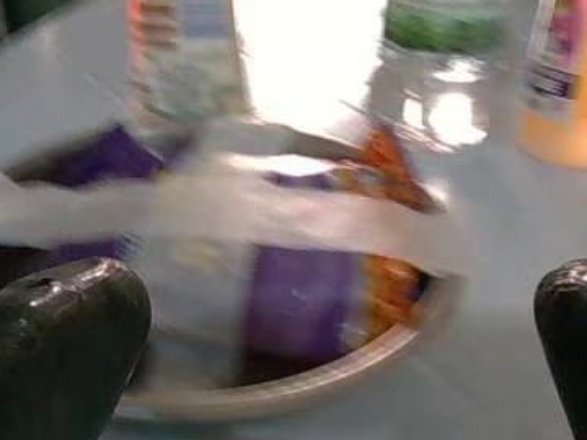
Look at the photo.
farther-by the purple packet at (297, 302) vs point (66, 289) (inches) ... 3.3
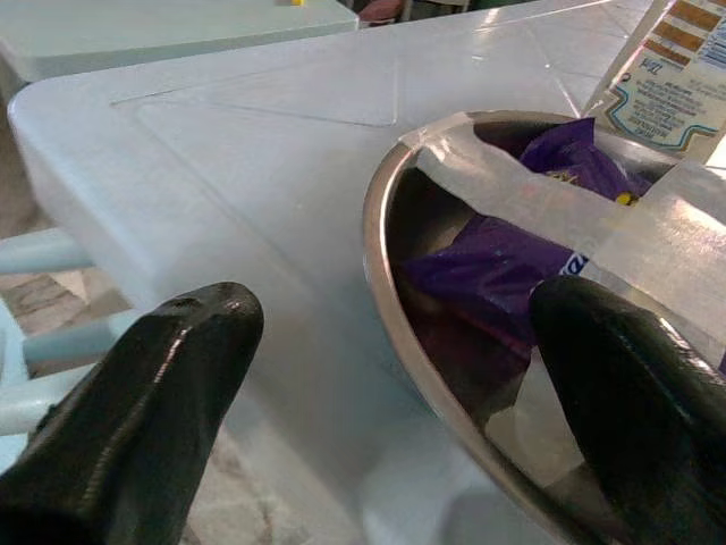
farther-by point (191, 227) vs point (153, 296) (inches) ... 0.9
